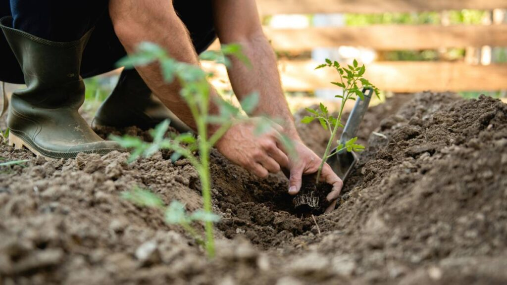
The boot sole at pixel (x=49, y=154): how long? 0.8 feet
